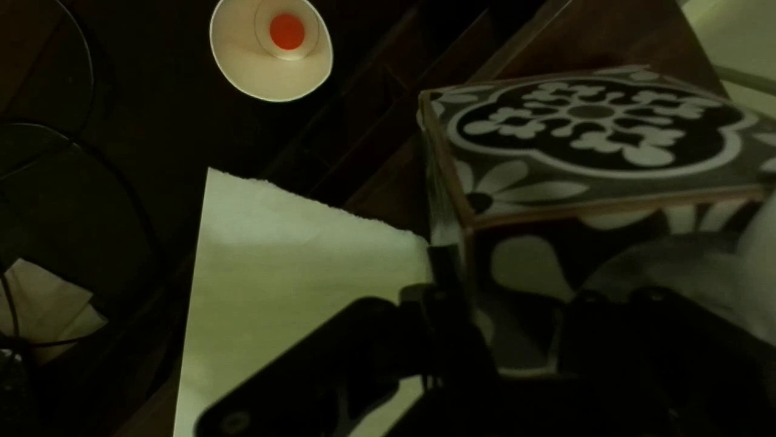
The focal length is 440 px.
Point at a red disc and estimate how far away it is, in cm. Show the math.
Location: (287, 28)
Opposite edges: (270, 31), (304, 31)
Size in the image = 304 - 270 = 34 px
Physical size ~ 3.1 cm
Distance from the camera = focal length * physical size / size in the image = 440 * 3.1 / 34 = 40.1 cm
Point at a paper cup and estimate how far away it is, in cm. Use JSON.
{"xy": [273, 62], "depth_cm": 41.1}
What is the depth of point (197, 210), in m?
0.520
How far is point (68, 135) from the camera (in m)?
0.461
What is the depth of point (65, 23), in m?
0.410
